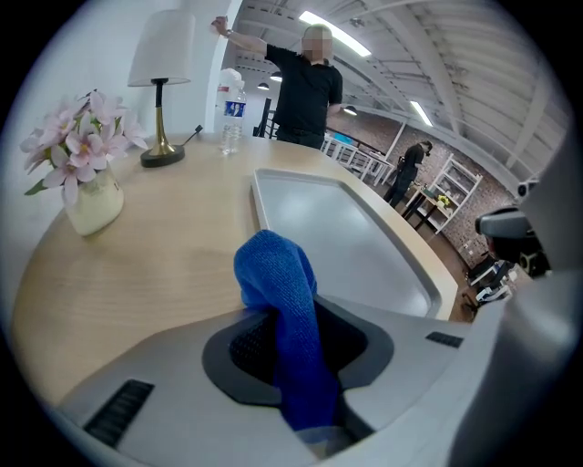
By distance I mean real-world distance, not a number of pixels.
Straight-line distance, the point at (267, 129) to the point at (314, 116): 3297 mm.
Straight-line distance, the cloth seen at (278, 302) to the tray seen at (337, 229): 181 mm.
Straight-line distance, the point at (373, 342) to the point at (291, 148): 767 mm.
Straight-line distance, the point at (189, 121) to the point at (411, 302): 1299 mm.
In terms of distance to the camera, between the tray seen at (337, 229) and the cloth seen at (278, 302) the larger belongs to the tray.
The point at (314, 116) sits 756 mm from the camera.
